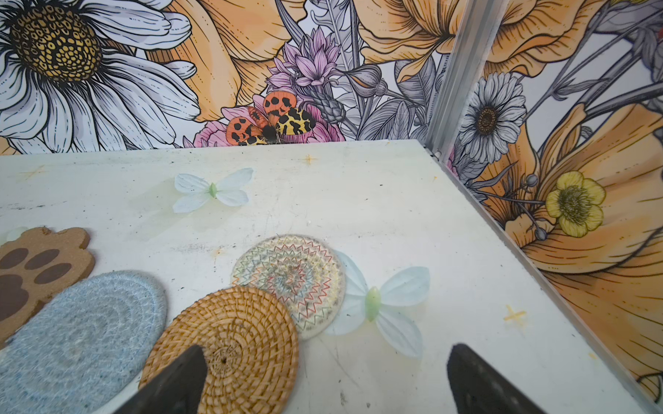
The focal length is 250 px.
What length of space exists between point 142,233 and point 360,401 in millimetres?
263

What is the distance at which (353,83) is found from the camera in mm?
412

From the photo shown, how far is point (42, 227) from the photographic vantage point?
254 millimetres

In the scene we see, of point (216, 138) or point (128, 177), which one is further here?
point (216, 138)

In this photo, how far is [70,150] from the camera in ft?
1.31

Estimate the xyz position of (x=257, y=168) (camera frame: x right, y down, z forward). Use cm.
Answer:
(-11.0, -5.2, 36.6)

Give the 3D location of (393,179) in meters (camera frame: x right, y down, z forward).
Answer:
(0.088, -0.036, 0.360)

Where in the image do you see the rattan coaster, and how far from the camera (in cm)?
(226, 350), 17.6 cm

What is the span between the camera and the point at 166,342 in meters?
0.18

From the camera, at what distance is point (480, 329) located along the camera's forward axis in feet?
0.67

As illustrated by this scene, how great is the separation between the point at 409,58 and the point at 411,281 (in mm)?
334

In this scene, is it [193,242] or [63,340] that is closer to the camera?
[63,340]

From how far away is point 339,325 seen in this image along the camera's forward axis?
203mm

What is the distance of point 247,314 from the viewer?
194 millimetres

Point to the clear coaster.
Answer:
[287, 277]

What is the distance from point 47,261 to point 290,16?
377 mm

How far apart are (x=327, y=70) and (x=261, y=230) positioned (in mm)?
264

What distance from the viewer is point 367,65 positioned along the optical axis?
0.40 m

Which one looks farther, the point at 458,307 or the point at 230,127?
the point at 230,127
